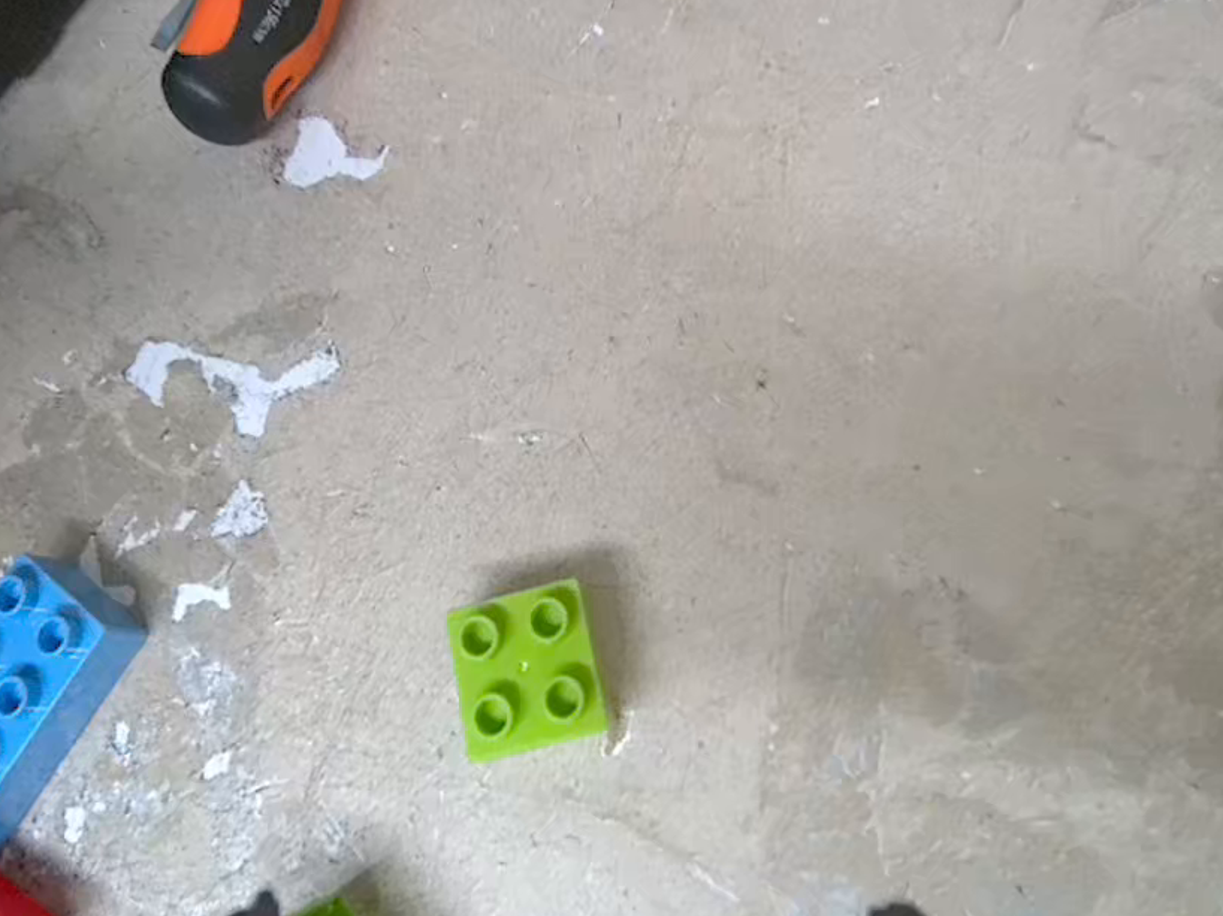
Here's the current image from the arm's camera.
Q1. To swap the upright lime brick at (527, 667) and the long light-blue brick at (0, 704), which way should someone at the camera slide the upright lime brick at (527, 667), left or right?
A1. left

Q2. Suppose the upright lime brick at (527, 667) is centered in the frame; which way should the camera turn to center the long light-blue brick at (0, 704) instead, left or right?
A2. left

